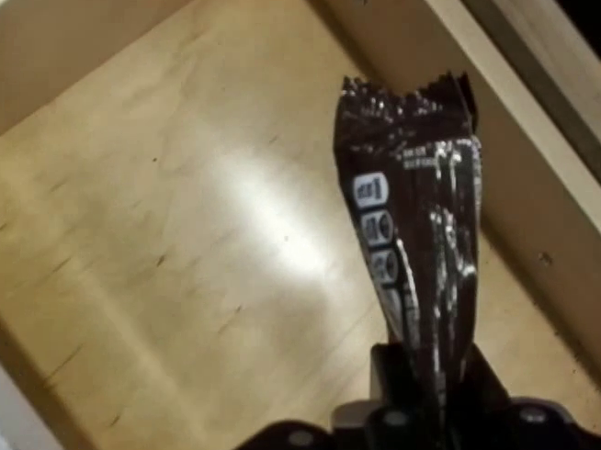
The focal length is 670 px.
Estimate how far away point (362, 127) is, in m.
0.150
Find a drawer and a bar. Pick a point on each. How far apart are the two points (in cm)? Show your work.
Drawer: pixel (123, 204), depth ≈ 35.6 cm
Bar: pixel (432, 204), depth ≈ 14.5 cm
Difference in the image plane ≈ 12.9 cm
Depth difference = 35.6 - 14.5 = 21.1 cm
Distance = √(difference in the image plane² + depth difference²) = √(12.9² + 21.1²) = 24.7 cm
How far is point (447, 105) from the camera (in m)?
0.148
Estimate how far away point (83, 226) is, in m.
0.354
